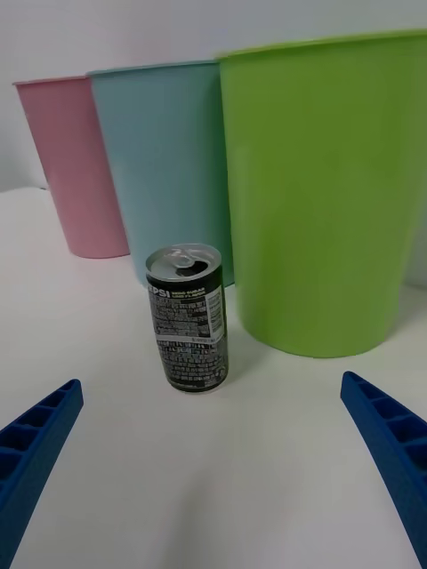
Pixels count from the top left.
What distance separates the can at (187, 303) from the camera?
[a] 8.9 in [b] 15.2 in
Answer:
a
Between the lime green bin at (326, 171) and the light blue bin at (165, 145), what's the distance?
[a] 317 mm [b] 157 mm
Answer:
b
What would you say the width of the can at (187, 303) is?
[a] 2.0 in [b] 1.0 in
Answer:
a
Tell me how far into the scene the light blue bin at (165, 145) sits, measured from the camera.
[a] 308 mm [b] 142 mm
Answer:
a
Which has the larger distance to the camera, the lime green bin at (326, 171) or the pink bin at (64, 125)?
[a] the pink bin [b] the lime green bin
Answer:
a
